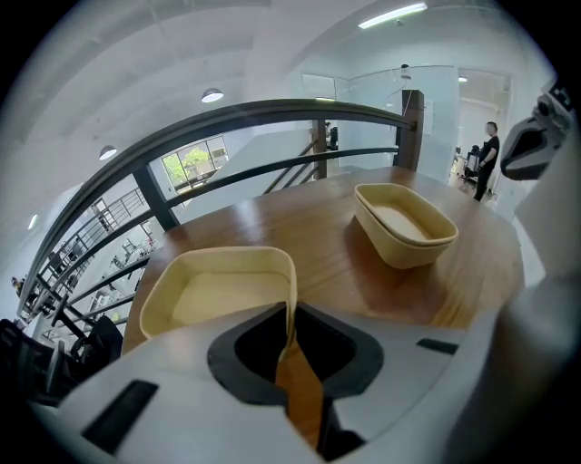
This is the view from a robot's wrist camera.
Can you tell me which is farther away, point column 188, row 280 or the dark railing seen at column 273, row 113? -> The dark railing seen at column 273, row 113 is deeper.
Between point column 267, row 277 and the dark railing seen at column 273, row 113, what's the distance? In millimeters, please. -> Estimated: 520 millimeters.
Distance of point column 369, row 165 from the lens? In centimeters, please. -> About 314.5 centimeters from the camera.
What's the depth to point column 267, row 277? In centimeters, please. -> Looks like 15.9 centimeters.
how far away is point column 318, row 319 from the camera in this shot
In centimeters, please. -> The depth is 7.5 centimeters.
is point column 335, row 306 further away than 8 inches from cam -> No.
